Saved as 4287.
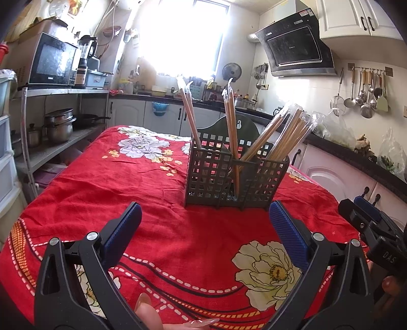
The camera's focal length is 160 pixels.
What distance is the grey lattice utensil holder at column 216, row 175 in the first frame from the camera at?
roughly 253mm
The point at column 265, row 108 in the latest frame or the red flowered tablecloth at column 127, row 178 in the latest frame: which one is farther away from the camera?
the point at column 265, row 108 in the latest frame
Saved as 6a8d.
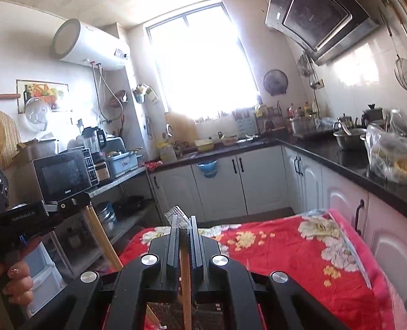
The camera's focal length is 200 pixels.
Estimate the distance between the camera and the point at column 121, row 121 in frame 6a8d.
roughly 1989mm
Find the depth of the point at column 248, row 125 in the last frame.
roughly 2121mm
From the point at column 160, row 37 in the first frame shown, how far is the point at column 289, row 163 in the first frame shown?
roughly 2468mm
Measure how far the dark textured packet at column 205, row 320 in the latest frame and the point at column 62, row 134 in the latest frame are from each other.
roughly 1650mm
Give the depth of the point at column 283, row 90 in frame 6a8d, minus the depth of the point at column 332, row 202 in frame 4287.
1616mm
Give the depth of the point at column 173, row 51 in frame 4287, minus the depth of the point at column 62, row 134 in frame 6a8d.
551mm
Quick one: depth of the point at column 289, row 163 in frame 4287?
roughly 253mm
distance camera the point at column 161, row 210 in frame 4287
roughly 232mm
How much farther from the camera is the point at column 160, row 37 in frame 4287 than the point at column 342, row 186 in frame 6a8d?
1117mm
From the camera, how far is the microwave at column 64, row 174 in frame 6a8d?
roughly 906mm
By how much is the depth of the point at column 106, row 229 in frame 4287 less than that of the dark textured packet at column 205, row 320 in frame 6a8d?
175mm
